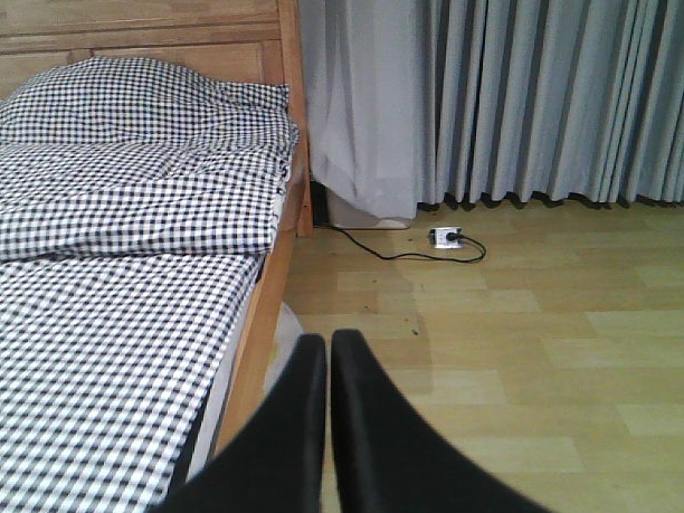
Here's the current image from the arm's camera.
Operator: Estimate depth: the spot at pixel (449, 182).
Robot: Roughly 228.5 centimetres
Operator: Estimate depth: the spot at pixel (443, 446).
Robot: Roughly 7.6 centimetres
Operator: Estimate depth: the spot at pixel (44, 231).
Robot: Roughly 106.4 centimetres
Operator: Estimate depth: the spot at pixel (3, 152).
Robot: Roughly 135.5 centimetres
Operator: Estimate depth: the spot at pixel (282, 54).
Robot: Roughly 181.7 centimetres
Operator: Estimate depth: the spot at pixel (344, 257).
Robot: Roughly 199.8 centimetres
